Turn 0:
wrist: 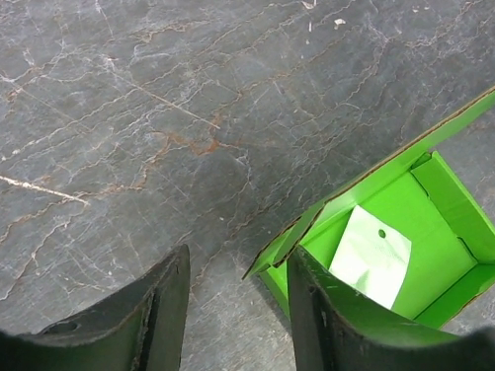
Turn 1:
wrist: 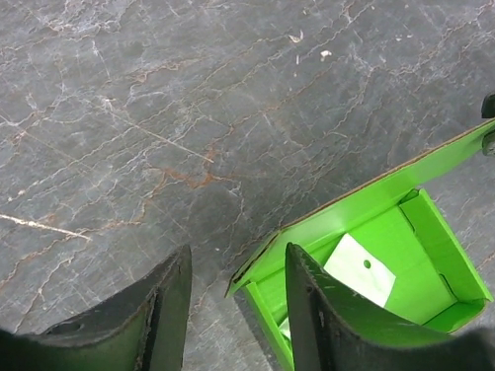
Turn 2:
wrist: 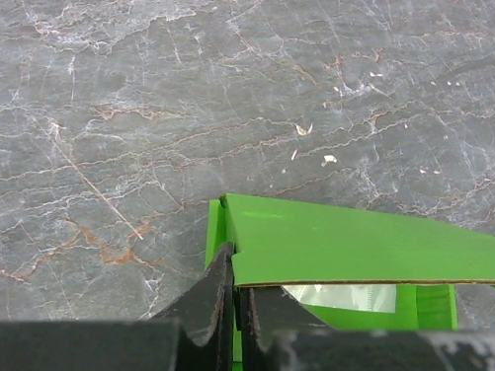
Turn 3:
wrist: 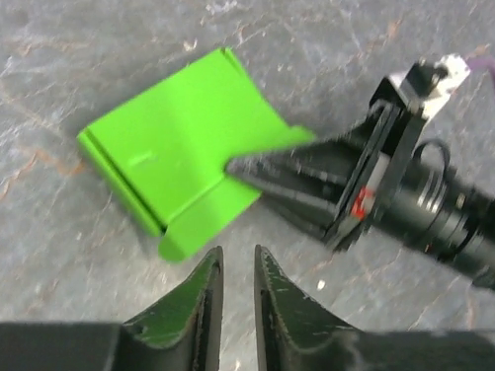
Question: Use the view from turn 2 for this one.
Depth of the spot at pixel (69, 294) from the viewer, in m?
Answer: 0.188

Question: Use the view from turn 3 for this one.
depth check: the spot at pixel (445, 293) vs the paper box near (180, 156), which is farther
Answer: spot at pixel (445, 293)

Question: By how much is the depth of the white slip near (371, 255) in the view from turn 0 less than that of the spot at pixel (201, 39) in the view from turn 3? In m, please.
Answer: 0.086

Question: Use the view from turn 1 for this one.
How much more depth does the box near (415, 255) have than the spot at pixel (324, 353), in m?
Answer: 0.178

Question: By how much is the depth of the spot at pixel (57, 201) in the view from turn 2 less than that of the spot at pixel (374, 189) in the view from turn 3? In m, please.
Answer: 0.033

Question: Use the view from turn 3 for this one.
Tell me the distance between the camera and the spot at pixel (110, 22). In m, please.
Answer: 0.282

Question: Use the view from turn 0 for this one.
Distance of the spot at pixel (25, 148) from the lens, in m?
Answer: 0.217

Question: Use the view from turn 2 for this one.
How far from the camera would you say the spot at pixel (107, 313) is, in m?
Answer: 0.188

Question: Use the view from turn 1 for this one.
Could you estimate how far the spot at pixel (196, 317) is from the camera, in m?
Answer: 0.223

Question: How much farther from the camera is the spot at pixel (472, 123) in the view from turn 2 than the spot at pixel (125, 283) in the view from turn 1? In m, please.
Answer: 0.053

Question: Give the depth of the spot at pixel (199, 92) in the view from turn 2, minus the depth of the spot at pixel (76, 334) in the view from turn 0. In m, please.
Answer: 0.170

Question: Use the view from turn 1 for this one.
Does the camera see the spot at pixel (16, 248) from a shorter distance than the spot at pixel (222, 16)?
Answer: Yes.

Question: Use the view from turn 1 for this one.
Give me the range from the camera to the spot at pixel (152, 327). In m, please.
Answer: 0.086

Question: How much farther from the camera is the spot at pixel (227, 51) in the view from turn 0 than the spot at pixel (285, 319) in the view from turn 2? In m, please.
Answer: 0.177

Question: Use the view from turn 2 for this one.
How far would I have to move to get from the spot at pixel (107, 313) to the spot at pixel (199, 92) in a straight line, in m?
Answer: 0.137

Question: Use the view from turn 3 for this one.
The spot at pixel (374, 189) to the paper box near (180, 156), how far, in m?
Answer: 0.123

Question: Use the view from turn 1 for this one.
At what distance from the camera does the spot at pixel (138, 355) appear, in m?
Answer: 0.075

